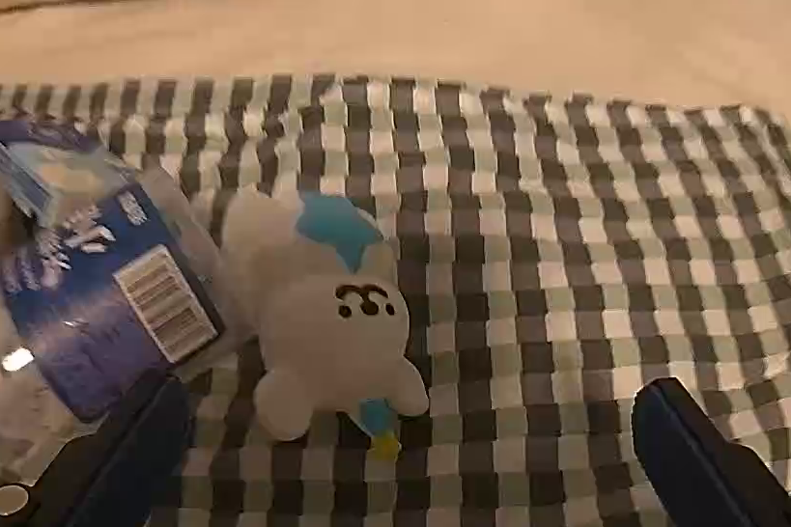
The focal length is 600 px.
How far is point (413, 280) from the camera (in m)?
0.19
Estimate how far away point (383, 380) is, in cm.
15.6
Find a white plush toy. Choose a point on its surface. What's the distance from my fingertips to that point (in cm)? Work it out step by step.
Where the fingertips would meet: pixel (417, 377), depth: about 12.9 cm
White plush toy: pixel (308, 263), depth: about 15.4 cm
Forward = object depth - fingertip depth = 15.4 - 12.9 = 2.5 cm
Right of the fingertips: about -2.8 cm
Down from the fingertips: about -2.3 cm
Total distance = sqrt(forward^2 + right^2 + down^2) = sqrt(2.5^2 + (-2.8)^2 + (-2.3)^2) = 4.4 cm
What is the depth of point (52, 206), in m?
0.17
